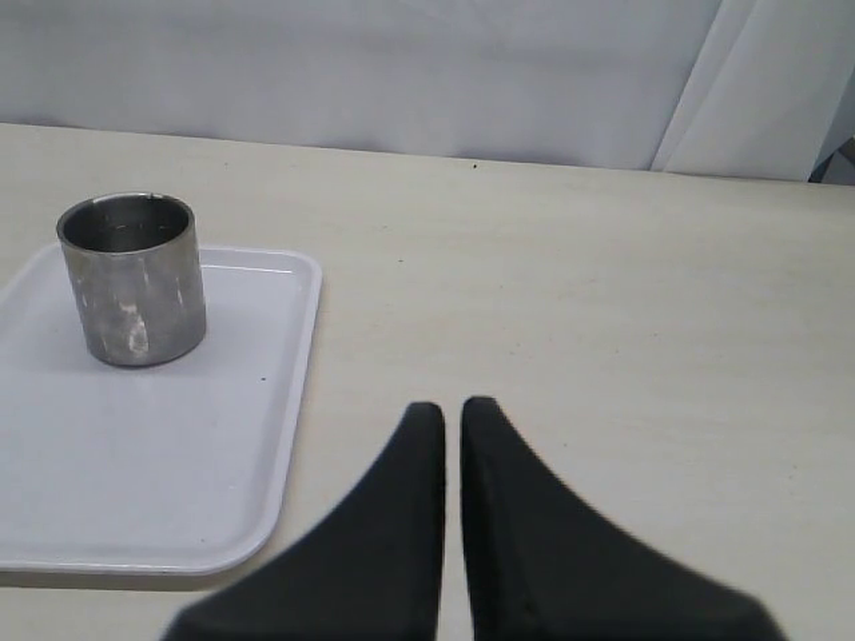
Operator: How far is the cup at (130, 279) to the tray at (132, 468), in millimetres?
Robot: Approximately 104 millimetres.
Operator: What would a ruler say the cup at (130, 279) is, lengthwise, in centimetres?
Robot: 10.8 centimetres end to end.
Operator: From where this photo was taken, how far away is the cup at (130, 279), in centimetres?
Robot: Depth: 37.2 centimetres.
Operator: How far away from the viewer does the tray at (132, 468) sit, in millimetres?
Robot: About 340 millimetres from the camera.
